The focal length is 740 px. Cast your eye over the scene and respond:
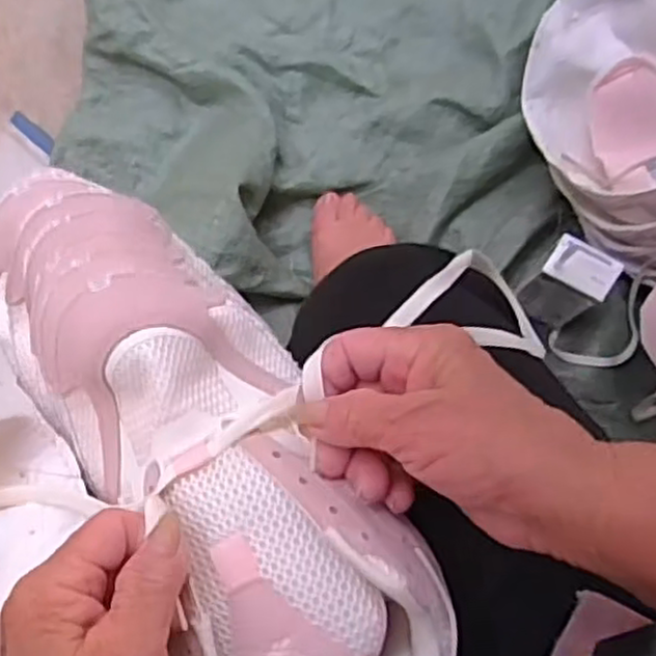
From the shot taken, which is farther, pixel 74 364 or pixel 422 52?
pixel 422 52

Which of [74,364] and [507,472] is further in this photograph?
[74,364]

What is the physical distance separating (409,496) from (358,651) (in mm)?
64

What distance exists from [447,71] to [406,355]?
0.599m

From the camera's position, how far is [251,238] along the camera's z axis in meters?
0.713

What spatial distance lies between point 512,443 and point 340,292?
6.34 inches

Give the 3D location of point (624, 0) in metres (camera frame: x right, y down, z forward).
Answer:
(0.241, -0.270, 0.687)

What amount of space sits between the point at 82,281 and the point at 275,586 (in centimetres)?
16.2

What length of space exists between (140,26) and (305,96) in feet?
0.616

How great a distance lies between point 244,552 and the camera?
0.292m

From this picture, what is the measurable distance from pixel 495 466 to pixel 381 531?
66 mm

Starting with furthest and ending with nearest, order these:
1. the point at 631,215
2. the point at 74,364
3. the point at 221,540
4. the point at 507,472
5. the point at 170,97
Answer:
the point at 170,97 → the point at 631,215 → the point at 74,364 → the point at 221,540 → the point at 507,472

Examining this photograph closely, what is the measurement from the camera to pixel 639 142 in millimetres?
721

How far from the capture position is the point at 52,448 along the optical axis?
346 mm

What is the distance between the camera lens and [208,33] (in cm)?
82.6

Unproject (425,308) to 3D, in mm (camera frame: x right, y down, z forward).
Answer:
(43, -8, 361)

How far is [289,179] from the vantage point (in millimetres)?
800

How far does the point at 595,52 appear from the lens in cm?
70.8

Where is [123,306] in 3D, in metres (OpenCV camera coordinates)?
(-0.091, -0.009, 0.321)

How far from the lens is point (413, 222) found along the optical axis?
2.606ft

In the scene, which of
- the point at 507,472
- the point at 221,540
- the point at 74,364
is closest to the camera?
the point at 507,472

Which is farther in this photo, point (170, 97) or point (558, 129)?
point (170, 97)

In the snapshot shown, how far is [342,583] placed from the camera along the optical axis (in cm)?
29.3
